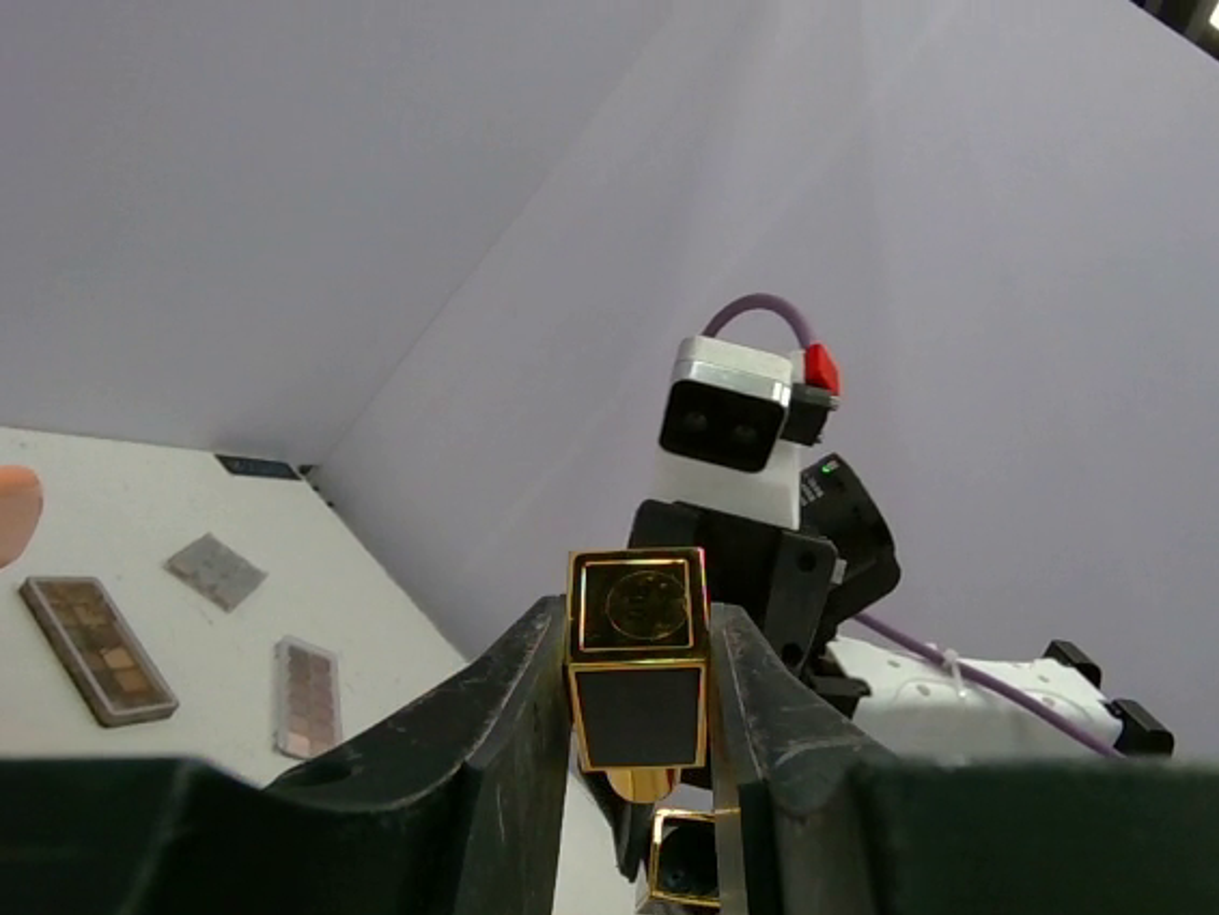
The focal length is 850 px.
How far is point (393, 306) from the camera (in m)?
0.961
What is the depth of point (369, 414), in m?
1.058
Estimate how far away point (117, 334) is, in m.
0.718
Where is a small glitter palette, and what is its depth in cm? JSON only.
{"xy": [121, 687], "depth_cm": 57.0}
